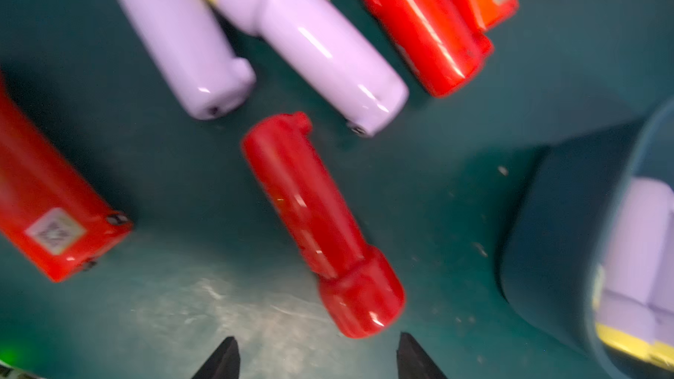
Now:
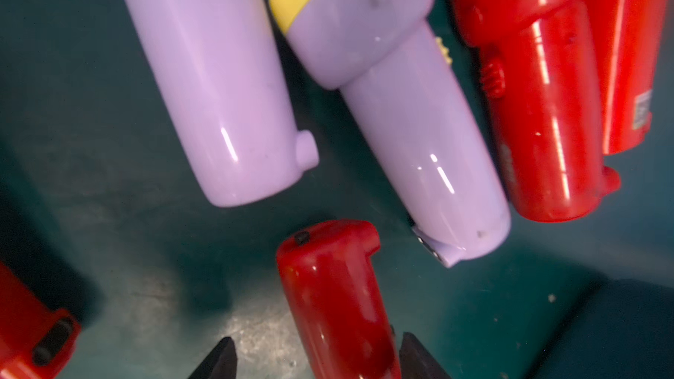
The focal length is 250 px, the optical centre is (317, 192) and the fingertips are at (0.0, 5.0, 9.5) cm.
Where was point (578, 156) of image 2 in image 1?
[445, 27]
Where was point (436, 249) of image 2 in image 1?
[358, 126]
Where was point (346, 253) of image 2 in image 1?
[284, 126]
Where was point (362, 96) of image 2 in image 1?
[267, 24]
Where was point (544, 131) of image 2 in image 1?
[410, 17]
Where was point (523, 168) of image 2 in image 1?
[415, 55]
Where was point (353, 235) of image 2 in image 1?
[286, 119]
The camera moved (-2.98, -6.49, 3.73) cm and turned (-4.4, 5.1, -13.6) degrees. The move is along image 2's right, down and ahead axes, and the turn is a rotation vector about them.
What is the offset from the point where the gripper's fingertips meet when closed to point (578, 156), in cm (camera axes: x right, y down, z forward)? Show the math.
In image 1: (445, 27)
Lens distortion: small
Without the rotation = (445, 27) rotated by (4.4, -5.1, 13.6) degrees = (461, 40)
Disparity in x = 461 - 578 = -117 px
Pixels from centre = 461 - 317 = 144 px
Depth = (focal length × move right - pixels from centre × move ahead) / disparity = (250 × (-2.98) - 144 × 3.73) / (-117) = (-745 - 537.12) / (-117) = -1282.12 / (-117) = 11.0 cm
Right of the camera = (x - centre x) × depth / focal length = (578 - 317) × 11.0 / 250 = 11.5 cm
Down from the camera = (y - centre y) × depth / focal length = (156 - 192) × 11.0 / 250 = -1.6 cm
From the fingertips = (right, down, depth) - fingertips = (11.5, -1.6, 11.0) - (0.0, 5.0, 9.5) = (11.5, -6.6, 1.5) cm
If I closed now, would that point be between the fingertips? no
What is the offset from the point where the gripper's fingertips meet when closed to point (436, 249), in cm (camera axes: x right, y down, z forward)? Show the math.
In image 1: (358, 126)
Lens distortion: small
Without the rotation = (358, 126) rotated by (4.4, -5.1, 13.6) degrees = (353, 115)
Disparity in y = 115 - 249 = -134 px
Pixels from centre = 115 - 192 = -77 px
Depth = (focal length × move down - pixels from centre × move ahead) / disparity = (250 × (-6.49) - (-77) × 3.73) / (-134) = (-1622.5 - (-287.21)) / (-134) = -1335.29 / (-134) = 10.0 cm
Right of the camera ≈ 4.7 cm
Down from the camera ≈ 2.1 cm
From the fingertips = (right, down, depth) - fingertips = (4.7, 2.1, 10.0) - (0.0, 5.0, 9.5) = (4.7, -2.9, 0.5) cm
If I closed now, would that point be between the fingertips? no
